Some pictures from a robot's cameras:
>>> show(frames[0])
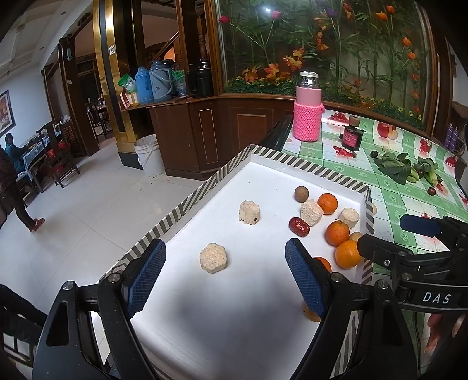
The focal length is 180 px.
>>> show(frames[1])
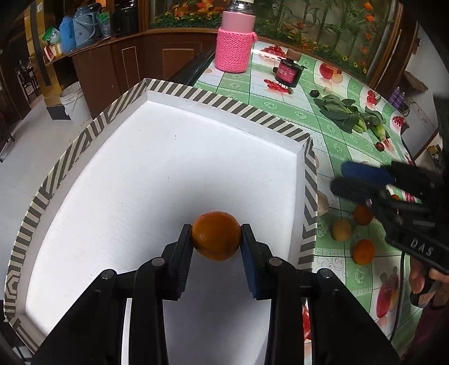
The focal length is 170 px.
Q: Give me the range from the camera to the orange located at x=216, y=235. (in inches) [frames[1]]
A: 4.0 inches
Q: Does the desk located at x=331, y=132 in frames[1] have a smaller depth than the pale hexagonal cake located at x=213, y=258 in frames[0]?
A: Nope
